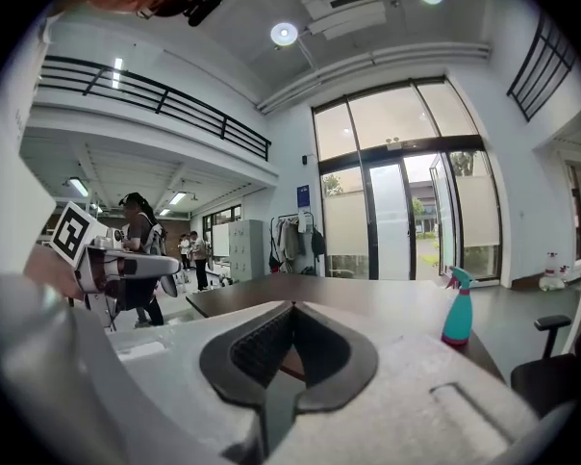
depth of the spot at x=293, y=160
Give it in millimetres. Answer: 3035 millimetres.
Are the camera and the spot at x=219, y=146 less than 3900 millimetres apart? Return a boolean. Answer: True
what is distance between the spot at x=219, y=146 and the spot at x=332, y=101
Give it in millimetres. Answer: 2906 millimetres.
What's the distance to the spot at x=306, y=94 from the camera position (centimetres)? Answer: 279.5 centimetres.
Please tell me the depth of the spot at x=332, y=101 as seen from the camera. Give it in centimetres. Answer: 273.7 centimetres.
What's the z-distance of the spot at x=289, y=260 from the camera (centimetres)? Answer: 288.7 centimetres.
